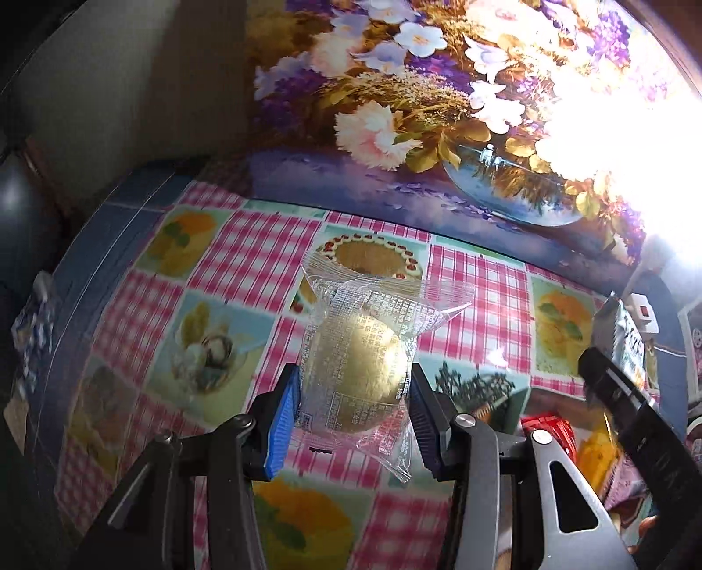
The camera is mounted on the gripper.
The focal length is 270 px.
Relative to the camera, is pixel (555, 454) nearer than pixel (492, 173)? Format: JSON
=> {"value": true}
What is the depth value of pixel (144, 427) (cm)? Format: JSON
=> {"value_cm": 18.7}
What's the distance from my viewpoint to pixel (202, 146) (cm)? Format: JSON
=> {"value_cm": 39.1}
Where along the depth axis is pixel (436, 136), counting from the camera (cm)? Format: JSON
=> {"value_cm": 21.3}
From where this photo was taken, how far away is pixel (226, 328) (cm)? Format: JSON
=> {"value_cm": 23.9}
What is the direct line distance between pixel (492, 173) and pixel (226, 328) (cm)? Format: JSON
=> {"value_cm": 30.2}
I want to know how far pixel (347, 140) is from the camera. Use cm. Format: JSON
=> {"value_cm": 24.1}
